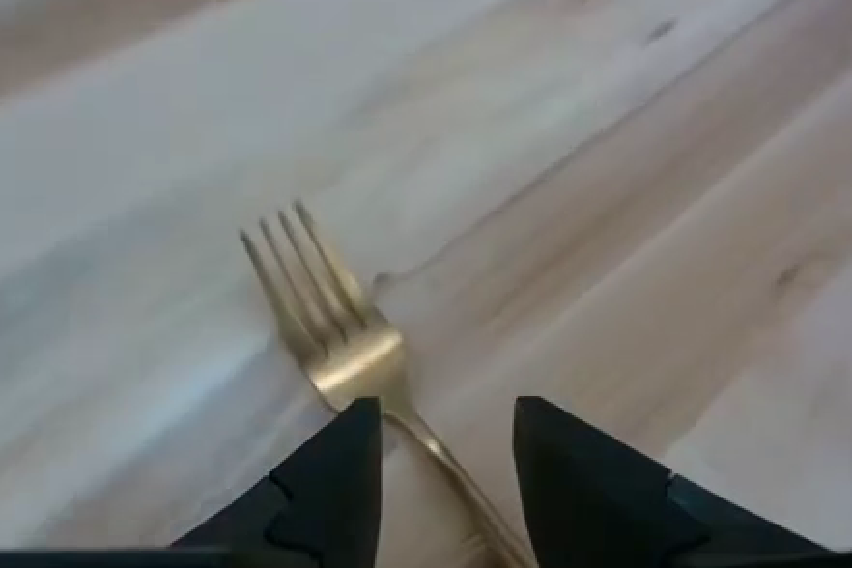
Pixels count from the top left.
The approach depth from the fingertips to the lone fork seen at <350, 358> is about 0.044 m.
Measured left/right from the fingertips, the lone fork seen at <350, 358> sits 0.020 m to the left.
